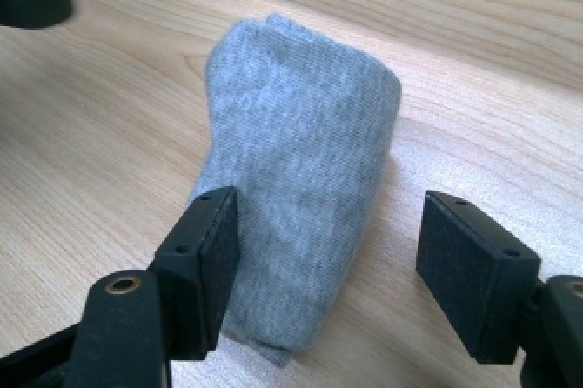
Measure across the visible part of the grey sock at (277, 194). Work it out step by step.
True span ≈ 7.6 cm
Edges: (245, 343), (314, 32)
Apparent span = √((314 - 245)² + (343 - 32)²) = 319 px
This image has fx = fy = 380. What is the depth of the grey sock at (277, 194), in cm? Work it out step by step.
Distance = focal length × true span / apparent span = 380 × 7.6 / 319 = 9.1 cm
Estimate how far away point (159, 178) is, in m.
0.145
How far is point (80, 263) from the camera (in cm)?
13.7
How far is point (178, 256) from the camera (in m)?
0.064
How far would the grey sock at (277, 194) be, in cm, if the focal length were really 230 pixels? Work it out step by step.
Distance = focal length × true span / apparent span = 230 × 7.6 / 319 = 5.5 cm
